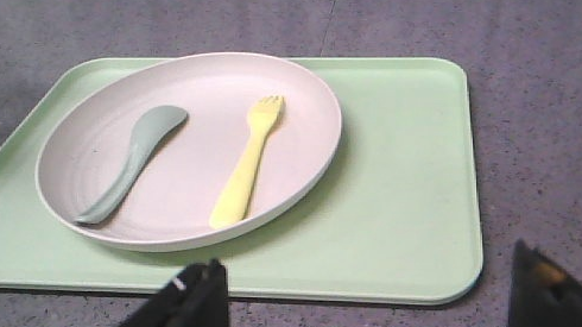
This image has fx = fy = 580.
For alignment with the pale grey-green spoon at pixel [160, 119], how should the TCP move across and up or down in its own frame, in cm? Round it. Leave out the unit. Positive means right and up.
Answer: [-16, -8]
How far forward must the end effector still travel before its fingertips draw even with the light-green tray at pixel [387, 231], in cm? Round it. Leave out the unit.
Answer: 25
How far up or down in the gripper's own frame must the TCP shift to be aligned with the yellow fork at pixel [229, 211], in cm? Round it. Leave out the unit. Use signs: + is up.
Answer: -12
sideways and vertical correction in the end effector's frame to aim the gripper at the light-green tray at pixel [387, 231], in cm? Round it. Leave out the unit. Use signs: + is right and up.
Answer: [2, -12]
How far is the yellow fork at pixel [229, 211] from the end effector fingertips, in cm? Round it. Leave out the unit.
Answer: 31
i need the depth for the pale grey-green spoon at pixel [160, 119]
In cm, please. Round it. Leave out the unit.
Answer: 48
